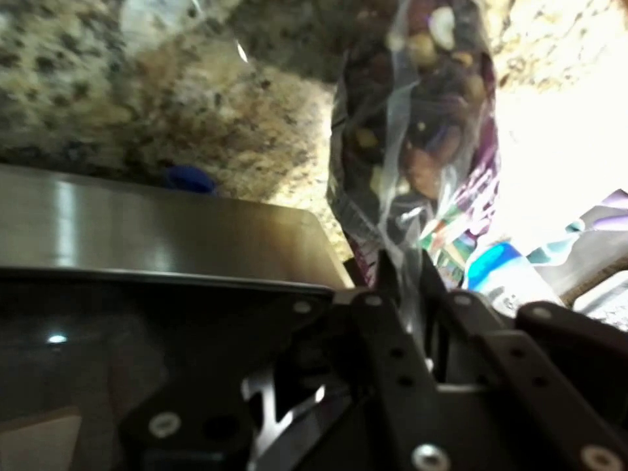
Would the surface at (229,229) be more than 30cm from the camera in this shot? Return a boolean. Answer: False
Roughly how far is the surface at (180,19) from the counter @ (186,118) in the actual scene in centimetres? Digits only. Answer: 4.7
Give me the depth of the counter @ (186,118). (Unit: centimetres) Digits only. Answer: 21.6
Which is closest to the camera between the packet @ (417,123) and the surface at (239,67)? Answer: packet @ (417,123)
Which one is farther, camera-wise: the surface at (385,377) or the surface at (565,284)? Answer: surface at (565,284)
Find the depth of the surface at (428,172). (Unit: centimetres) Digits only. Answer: 14.5
